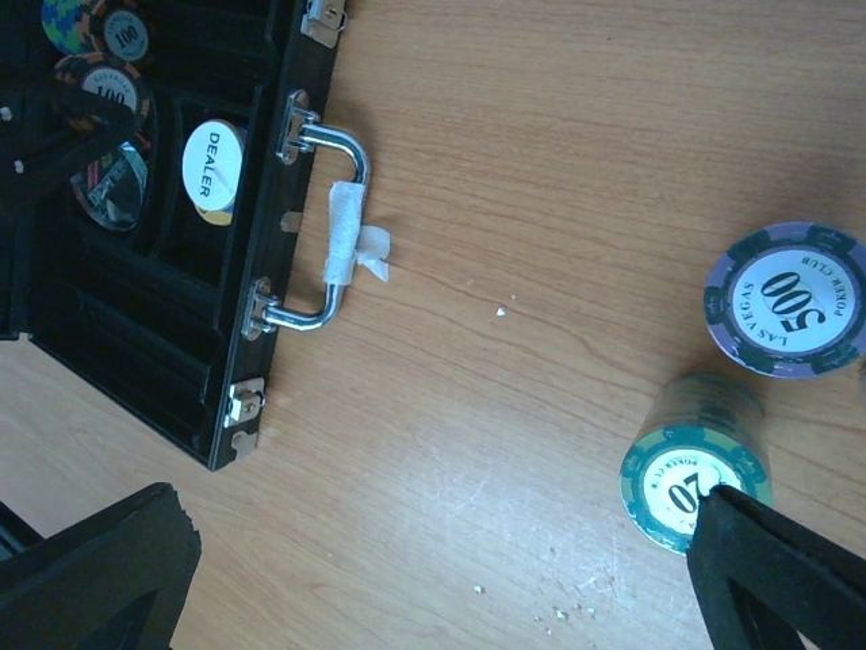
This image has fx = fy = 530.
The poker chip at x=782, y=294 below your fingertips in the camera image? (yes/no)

No

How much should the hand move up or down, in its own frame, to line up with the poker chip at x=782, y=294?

2.0 cm up

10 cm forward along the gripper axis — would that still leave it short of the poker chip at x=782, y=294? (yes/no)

No

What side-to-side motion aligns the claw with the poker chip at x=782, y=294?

8.7 cm to the right

